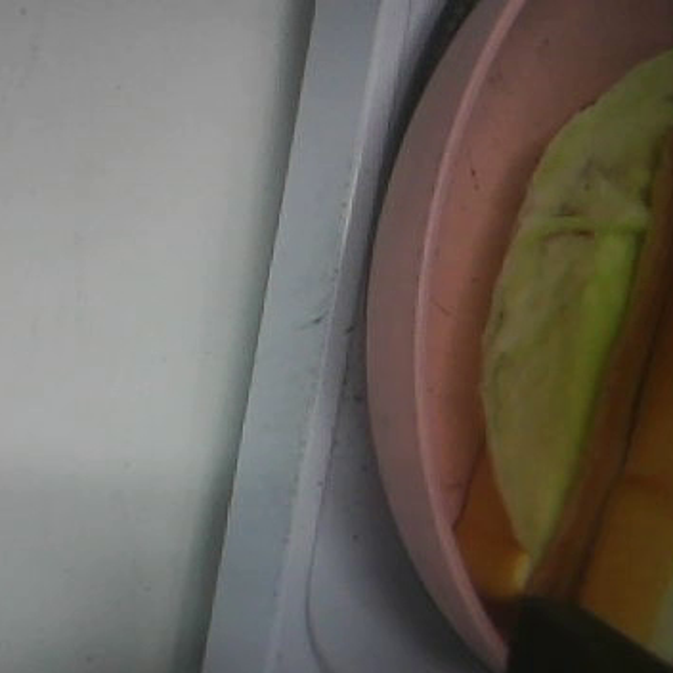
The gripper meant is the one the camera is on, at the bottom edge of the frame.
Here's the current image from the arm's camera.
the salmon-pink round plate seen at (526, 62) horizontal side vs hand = right
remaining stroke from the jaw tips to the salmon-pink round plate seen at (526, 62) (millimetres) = 145
